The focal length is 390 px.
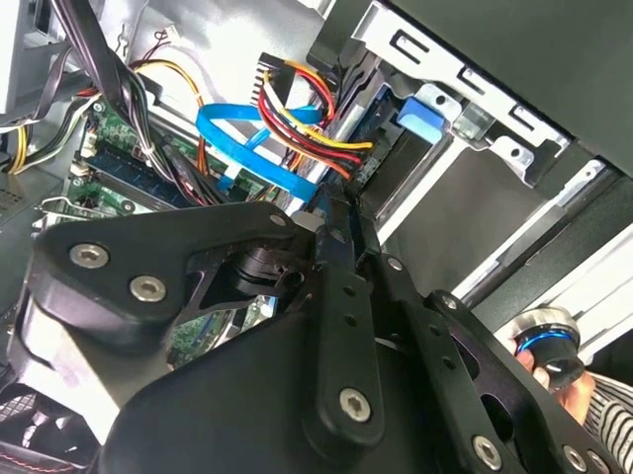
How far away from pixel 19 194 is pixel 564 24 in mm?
358

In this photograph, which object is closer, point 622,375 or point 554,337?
point 554,337

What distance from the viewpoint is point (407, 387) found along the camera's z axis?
82mm

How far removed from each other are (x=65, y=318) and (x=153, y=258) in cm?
1.8

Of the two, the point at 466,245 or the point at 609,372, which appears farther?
the point at 609,372

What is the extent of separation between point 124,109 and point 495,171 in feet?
0.70

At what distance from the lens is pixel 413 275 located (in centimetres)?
25.8

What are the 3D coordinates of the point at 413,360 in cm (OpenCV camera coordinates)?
(2.2, 2.8, 8.6)

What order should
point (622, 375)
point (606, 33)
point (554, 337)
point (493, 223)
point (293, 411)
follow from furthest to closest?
point (622, 375)
point (554, 337)
point (493, 223)
point (606, 33)
point (293, 411)

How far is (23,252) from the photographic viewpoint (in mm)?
327

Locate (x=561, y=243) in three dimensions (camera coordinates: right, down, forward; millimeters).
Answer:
(93, 3, 147)

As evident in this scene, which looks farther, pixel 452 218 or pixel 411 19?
pixel 452 218

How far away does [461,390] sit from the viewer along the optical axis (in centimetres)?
7.7

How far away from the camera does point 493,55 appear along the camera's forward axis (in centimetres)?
11.6

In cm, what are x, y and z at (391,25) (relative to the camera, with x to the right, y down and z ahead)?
(2.3, -6.3, 11.6)

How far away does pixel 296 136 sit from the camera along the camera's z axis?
15.5 centimetres

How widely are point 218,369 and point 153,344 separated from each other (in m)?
0.01

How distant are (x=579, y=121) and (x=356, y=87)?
0.319ft

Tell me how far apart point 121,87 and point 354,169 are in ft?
0.46

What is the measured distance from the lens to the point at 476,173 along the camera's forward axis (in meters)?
0.24

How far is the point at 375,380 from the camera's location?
0.228 ft

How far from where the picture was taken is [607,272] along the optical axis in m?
0.37

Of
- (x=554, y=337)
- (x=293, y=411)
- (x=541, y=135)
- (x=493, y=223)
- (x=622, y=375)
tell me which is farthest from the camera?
(x=622, y=375)
